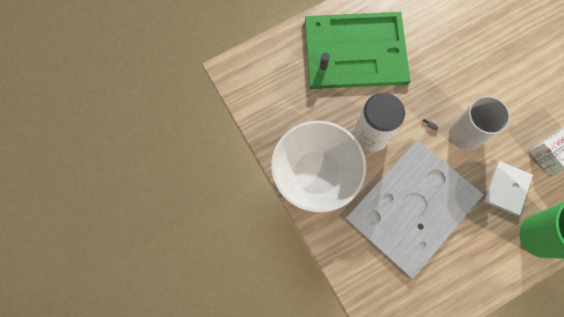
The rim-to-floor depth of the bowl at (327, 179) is 2 inches.
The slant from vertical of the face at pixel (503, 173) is 90°.
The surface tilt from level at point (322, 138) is 55°.
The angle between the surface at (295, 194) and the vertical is 34°.
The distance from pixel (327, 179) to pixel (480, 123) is 12 inches.
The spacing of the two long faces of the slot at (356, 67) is 1 inch.
